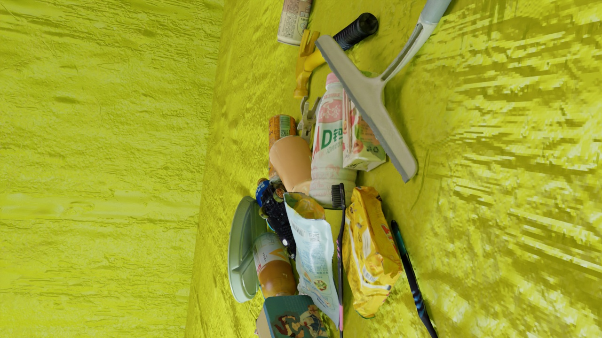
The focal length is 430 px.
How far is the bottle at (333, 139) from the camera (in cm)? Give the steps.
Edges: (336, 77), (325, 207)
Physical span ≈ 18.9 cm
Span in pixels = sqrt((336 - 325)^2 + (207 - 77)^2) = 130 px
Depth = focal length * physical span / span in pixels = 430 * 18.9 / 130 = 62.5 cm
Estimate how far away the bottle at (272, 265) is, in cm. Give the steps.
Edges: (265, 232), (281, 295)
Physical span ≈ 12.7 cm
Span in pixels = sqrt((281 - 265)^2 + (295 - 232)^2) = 65 px
Depth = focal length * physical span / span in pixels = 430 * 12.7 / 65 = 84.0 cm
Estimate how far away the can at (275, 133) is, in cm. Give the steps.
Edges: (279, 114), (279, 182)
Physical span ≈ 14.1 cm
Span in pixels = 182 - 114 = 68 px
Depth = focal length * physical span / span in pixels = 430 * 14.1 / 68 = 89.2 cm
